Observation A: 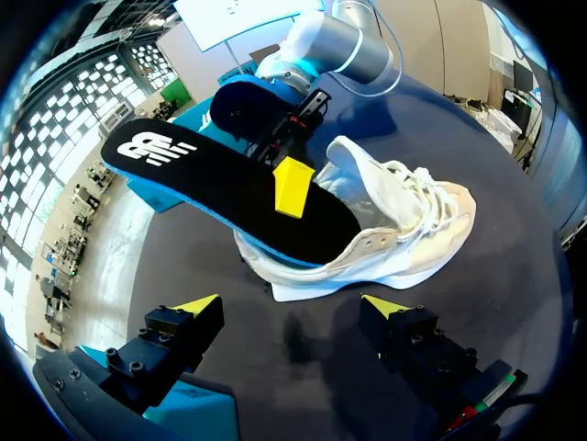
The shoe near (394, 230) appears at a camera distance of 13.7 centimeters.
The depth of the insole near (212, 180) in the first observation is 11.4 centimeters.
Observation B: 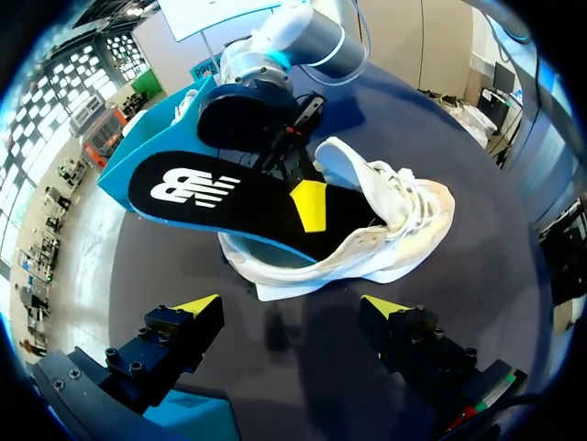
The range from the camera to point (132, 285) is 28.5 centimeters.
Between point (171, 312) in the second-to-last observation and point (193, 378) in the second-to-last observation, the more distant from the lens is point (193, 378) in the second-to-last observation.
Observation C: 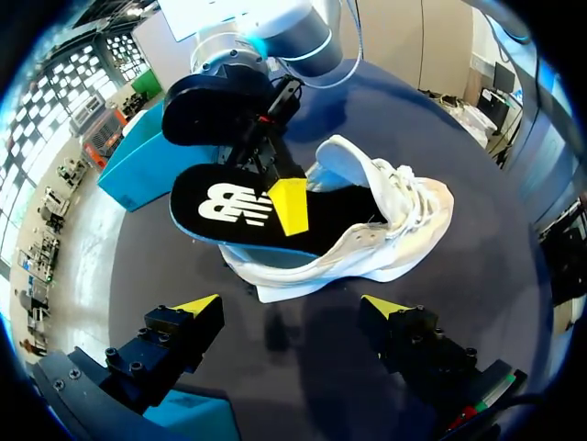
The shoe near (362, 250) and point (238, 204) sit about 10.2 centimeters from each other.
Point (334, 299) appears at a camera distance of 21.6 centimeters.
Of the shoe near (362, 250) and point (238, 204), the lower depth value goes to point (238, 204).
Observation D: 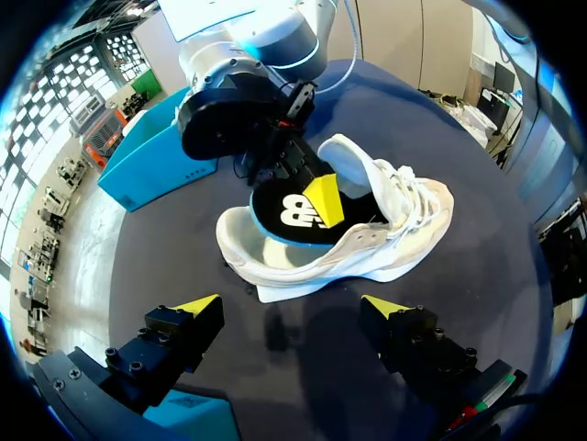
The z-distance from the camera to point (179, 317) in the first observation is 6.4 centimeters.
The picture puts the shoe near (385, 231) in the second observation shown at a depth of 14.6 centimeters.
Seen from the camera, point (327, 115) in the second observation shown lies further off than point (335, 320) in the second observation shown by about 19.8 centimeters.
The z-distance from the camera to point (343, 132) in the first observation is 38.2 centimeters.
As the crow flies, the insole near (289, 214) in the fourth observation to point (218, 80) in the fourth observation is 17.5 centimeters.
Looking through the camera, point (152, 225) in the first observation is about 45.2 centimeters away.
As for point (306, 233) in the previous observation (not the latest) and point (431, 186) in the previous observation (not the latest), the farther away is point (431, 186) in the previous observation (not the latest).
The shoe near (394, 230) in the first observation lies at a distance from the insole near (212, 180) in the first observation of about 13.7 centimeters.
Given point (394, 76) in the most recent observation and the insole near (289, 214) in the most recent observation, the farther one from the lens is point (394, 76) in the most recent observation.
